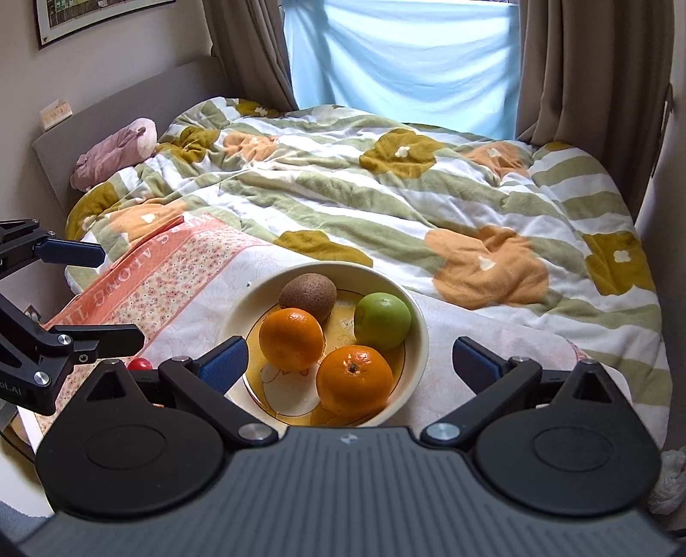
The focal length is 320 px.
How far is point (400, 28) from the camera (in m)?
1.16
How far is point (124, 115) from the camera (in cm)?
105.4
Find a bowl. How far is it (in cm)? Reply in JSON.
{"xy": [356, 281], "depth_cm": 35.6}
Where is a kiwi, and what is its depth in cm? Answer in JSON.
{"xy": [311, 292], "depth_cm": 31.3}
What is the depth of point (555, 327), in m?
0.49
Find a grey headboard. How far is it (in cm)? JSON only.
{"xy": [160, 97], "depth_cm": 119.3}
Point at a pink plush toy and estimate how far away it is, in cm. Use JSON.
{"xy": [134, 142], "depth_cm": 96.1}
